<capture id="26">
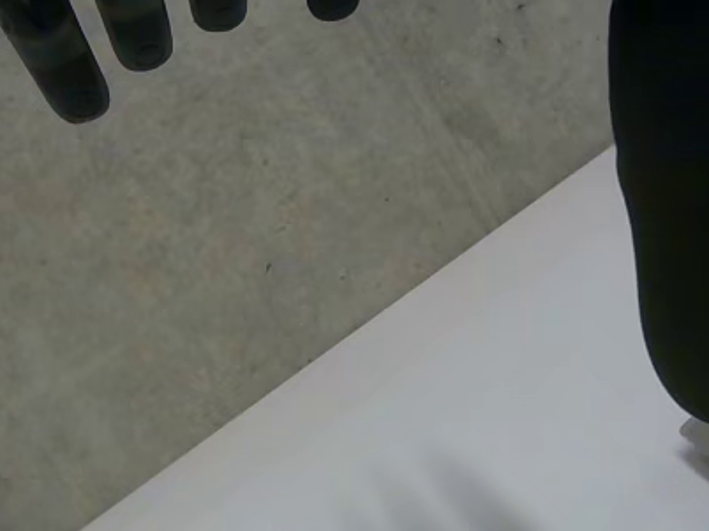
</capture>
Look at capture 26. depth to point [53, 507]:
25 inches
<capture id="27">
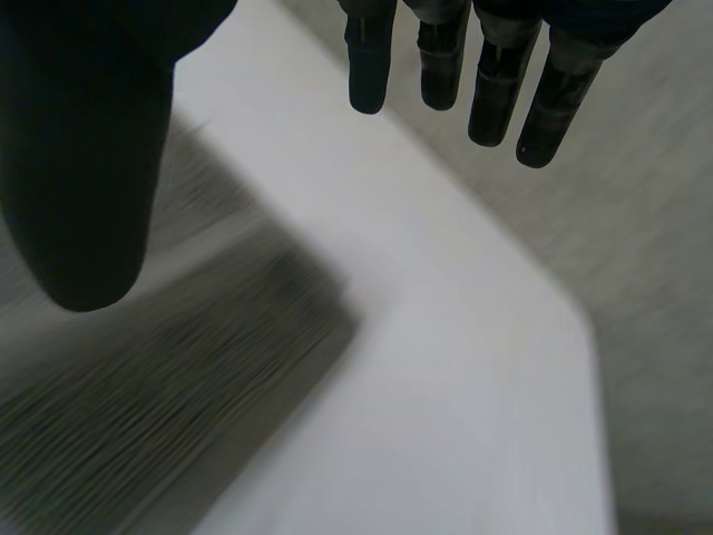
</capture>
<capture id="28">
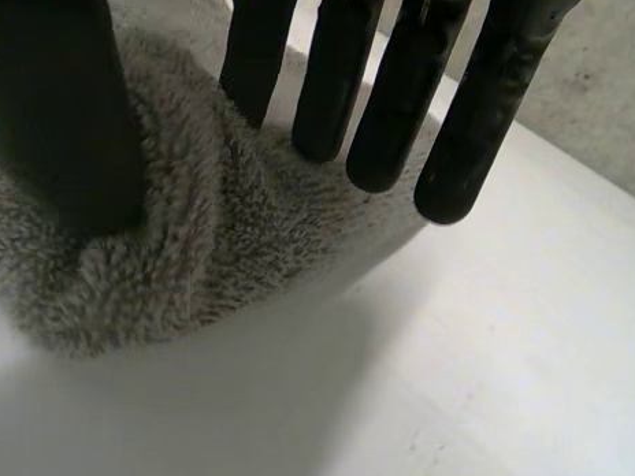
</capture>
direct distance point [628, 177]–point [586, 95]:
4 inches
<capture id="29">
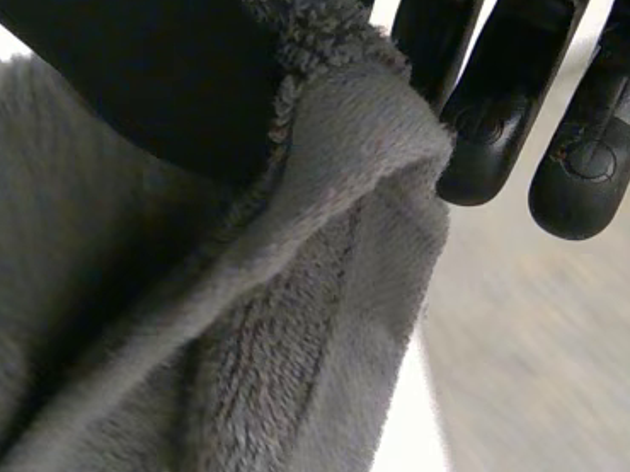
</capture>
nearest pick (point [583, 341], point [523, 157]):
point [583, 341]
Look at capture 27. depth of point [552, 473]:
13 inches
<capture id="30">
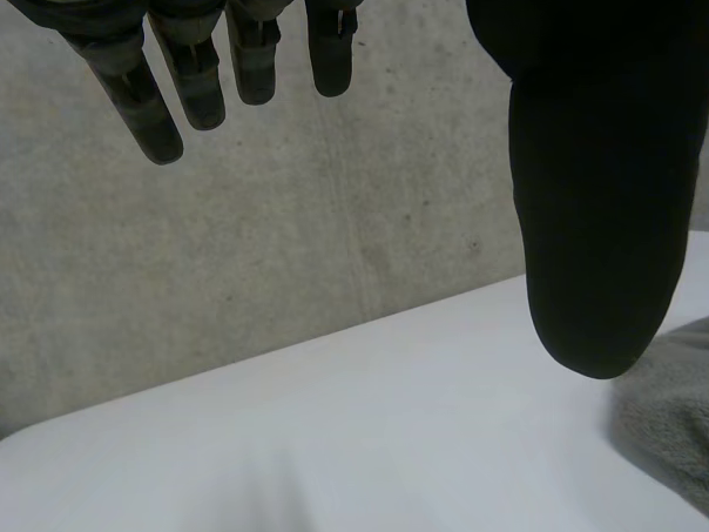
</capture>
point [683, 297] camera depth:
23 inches
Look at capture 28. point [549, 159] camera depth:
22 inches
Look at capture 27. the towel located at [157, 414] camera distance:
7 inches
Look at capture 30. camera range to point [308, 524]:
13 inches
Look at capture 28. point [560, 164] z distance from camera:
22 inches
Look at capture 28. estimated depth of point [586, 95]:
24 inches
